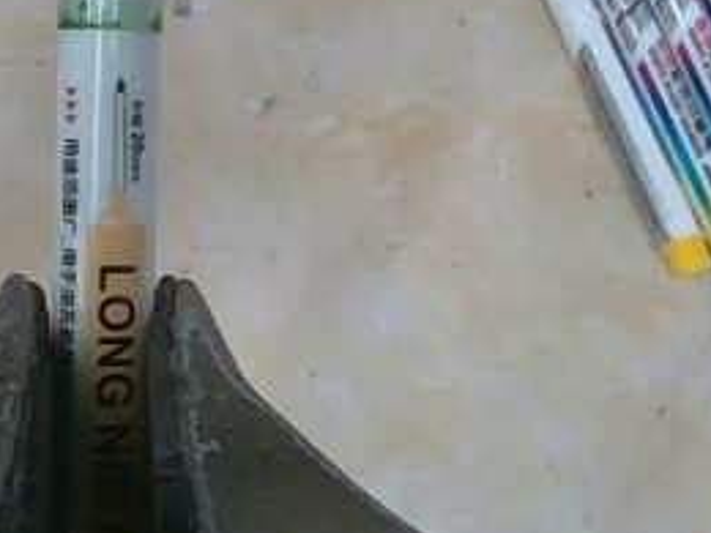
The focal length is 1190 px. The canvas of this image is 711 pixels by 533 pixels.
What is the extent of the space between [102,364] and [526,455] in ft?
0.554

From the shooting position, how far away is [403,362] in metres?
0.288

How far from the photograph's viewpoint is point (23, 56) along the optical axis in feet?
0.991

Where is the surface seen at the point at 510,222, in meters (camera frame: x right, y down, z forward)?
(0.036, -0.011, 0.295)

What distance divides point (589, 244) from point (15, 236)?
14.0 cm

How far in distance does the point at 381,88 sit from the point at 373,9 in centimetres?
2.2

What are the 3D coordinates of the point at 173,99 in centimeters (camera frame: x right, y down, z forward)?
(-4.7, -4.3, 30.0)

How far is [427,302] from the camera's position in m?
0.291

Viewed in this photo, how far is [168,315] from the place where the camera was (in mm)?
127

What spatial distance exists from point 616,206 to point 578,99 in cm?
2.8

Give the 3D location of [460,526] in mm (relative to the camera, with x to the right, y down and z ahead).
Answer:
(22, 58, 282)

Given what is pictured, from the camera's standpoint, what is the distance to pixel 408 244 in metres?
0.294

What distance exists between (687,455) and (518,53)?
0.102 metres

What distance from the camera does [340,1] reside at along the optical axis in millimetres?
305

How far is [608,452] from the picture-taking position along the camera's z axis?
285 mm

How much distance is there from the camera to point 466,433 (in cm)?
28.6

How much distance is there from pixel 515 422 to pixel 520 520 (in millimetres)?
22

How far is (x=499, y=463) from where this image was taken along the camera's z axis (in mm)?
284
